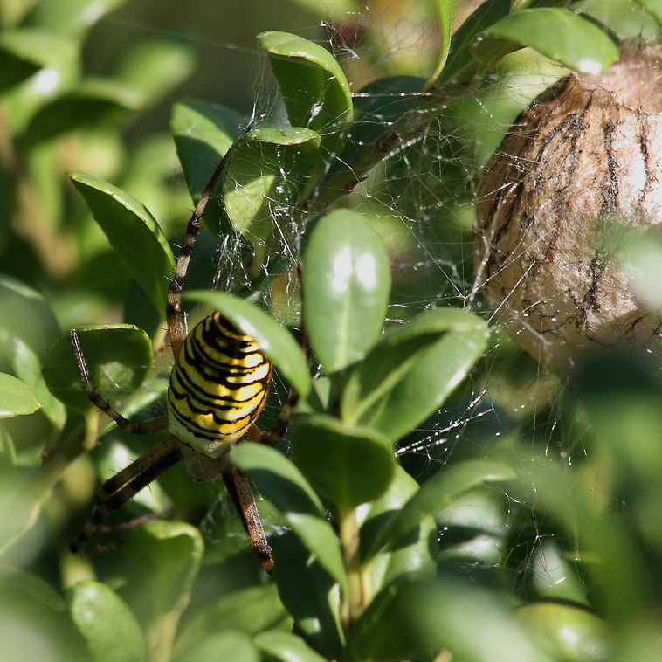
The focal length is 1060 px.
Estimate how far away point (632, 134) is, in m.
0.110
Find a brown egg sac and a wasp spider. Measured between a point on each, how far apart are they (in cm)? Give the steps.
Brown egg sac: at (606, 194), depth ≈ 10.9 cm
Wasp spider: at (196, 405), depth ≈ 12.0 cm
Difference across the image ≈ 5.0 cm
Depth difference = 12.0 − 10.9 = 1.1 cm
Straight-line distance = √(difference across the image² + depth difference²) = √(5.0² + 1.1²) = 5.1 cm
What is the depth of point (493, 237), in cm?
11.6
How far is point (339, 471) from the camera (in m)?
0.084
